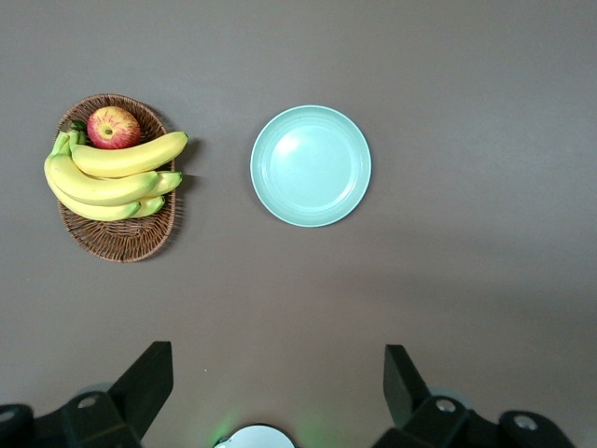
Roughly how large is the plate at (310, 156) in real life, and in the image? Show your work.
Real size ≈ 19.6 cm
Edges: (310, 105), (310, 226)
Apparent size = 226 - 105 = 121 px
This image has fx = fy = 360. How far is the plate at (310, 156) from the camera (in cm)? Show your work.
Depth = focal length · real size / apparent size = 360 · 19.6 / 121 = 58.3 cm
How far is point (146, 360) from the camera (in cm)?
13.0
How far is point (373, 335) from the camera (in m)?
0.67
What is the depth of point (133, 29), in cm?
58.6
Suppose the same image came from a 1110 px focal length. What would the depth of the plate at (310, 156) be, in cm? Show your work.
Depth = focal length · real size / apparent size = 1110 · 19.6 / 121 = 179.8 cm
